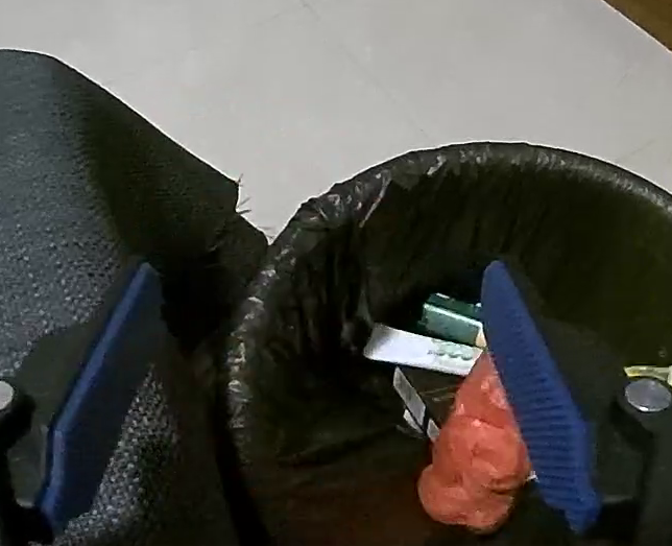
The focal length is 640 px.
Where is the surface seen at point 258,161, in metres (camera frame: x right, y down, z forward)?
(-0.111, -0.159, 0.906)

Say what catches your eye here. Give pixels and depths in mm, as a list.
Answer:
- orange-red bag [475, 454]: 262 mm

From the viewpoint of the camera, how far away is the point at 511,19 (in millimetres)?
1020

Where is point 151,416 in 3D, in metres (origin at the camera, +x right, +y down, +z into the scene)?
(-0.039, 0.032, 0.134)

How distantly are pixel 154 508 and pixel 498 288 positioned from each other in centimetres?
8.0

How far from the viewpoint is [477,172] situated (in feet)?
0.955

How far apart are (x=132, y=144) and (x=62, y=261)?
7.8cm

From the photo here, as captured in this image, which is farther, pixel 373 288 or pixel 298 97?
pixel 298 97

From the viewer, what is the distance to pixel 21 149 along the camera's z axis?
0.543 ft

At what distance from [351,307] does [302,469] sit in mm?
93

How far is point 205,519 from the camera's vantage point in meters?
0.130

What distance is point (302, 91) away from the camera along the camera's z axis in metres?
0.966

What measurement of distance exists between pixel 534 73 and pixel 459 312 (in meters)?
0.738

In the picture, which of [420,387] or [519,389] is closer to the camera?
[519,389]

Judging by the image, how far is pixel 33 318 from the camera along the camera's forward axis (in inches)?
5.48

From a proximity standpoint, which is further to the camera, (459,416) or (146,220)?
(459,416)

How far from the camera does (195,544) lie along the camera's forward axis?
0.405ft

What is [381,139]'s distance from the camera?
2.986ft
